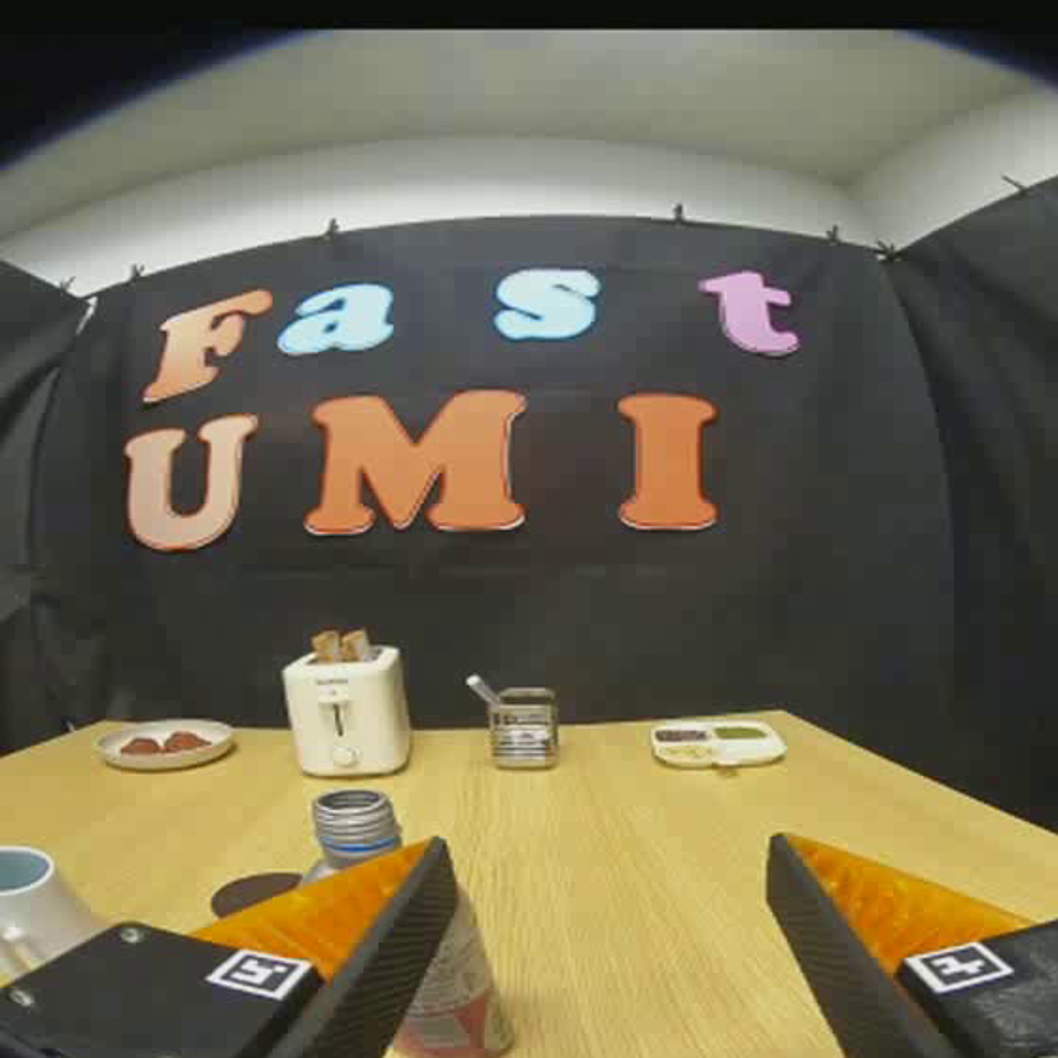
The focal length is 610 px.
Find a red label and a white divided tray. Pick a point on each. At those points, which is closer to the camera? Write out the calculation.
Red label: at (460, 1024), depth ≈ 20.0 cm
White divided tray: at (718, 742), depth ≈ 75.4 cm
Depths: 20.0 < 75.4
Closer: red label
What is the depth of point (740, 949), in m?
0.325
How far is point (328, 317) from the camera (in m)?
0.903
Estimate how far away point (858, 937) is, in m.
0.089
